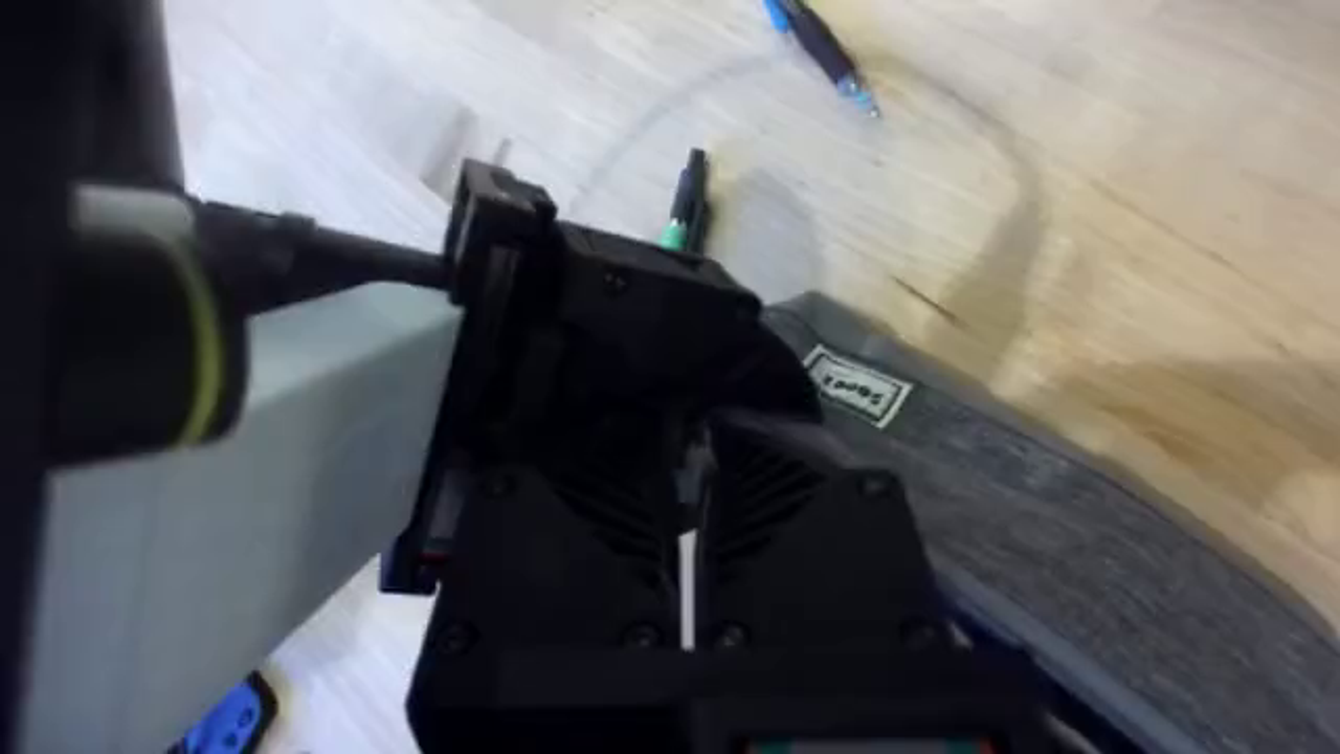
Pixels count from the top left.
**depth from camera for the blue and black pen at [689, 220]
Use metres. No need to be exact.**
0.33

